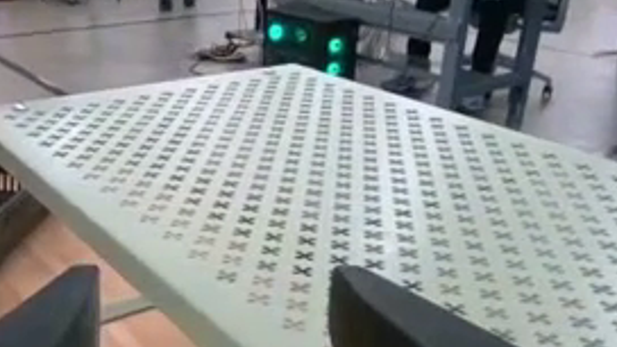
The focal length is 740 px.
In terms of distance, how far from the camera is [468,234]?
27.8 cm

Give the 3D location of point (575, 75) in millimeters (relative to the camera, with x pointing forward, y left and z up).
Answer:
(4827, -1556, 586)

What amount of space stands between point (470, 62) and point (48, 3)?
2.912 m

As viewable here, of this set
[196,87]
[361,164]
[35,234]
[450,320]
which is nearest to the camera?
[450,320]

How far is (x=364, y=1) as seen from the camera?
11.870 ft

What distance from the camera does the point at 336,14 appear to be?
11.823ft

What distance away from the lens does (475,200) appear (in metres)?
0.309

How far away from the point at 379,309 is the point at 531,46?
12.574 ft

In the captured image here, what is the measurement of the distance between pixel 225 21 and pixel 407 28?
1682mm

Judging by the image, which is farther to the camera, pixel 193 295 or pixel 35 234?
pixel 35 234

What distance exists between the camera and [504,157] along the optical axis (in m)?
0.362

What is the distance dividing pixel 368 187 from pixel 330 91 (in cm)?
15.0

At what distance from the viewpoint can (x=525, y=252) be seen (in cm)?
26.8

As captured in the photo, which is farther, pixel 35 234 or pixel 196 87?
pixel 35 234

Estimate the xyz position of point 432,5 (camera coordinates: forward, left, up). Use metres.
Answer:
(3.682, -0.563, 0.797)

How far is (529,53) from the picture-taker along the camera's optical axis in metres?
3.747

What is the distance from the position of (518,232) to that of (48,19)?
4.770m

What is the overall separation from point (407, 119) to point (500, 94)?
142.85 inches

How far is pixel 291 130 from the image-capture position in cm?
37.8

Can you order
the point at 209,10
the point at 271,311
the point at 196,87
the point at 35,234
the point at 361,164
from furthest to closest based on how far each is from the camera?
the point at 209,10
the point at 35,234
the point at 196,87
the point at 361,164
the point at 271,311

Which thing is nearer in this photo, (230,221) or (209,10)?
(230,221)

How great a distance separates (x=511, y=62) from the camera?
3.919m

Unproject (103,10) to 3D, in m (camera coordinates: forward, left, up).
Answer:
(4.919, 1.410, 1.131)
